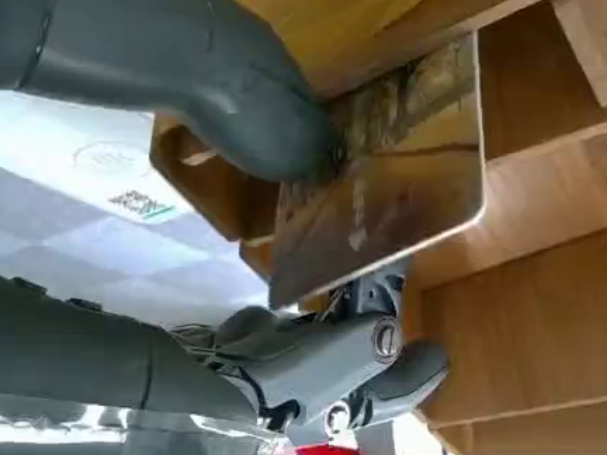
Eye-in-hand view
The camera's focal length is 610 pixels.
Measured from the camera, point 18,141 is 218 mm away.
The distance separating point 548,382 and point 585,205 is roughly 56 mm.
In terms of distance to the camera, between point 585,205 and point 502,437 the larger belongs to point 502,437.
